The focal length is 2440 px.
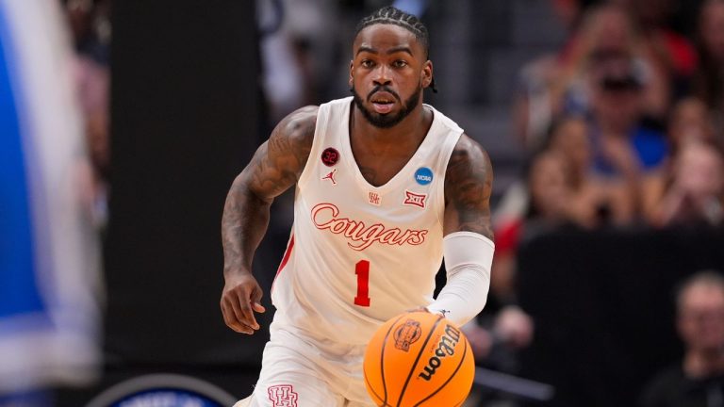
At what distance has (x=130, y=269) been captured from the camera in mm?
12461

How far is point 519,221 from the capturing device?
17422 millimetres

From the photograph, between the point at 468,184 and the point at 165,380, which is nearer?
the point at 468,184

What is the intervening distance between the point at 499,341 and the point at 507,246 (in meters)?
1.12

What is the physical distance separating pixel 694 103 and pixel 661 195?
5.28 ft

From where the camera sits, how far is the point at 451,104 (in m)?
22.8

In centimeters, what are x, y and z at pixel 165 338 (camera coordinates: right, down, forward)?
(-100, 69, 1248)

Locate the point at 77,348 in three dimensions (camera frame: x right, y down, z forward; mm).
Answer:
(-1064, 542, 9148)

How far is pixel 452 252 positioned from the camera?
365 inches

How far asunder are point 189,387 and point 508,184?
28.0 feet

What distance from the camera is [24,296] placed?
17.4 ft

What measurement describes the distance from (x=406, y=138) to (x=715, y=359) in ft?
23.5

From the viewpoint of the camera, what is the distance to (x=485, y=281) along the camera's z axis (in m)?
9.37

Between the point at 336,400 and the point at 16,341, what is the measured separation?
4614mm

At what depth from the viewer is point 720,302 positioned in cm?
1611

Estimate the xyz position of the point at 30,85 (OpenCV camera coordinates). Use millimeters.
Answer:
(-675, -241, 4977)

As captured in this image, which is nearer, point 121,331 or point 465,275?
point 465,275

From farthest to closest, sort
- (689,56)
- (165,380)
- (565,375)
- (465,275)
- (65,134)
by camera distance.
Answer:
1. (689,56)
2. (565,375)
3. (165,380)
4. (465,275)
5. (65,134)

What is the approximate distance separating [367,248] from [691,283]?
709 centimetres

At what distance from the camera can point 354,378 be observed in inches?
392

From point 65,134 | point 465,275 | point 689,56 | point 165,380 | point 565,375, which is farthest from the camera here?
point 689,56

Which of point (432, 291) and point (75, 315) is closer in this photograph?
point (75, 315)

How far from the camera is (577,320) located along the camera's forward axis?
1658 centimetres
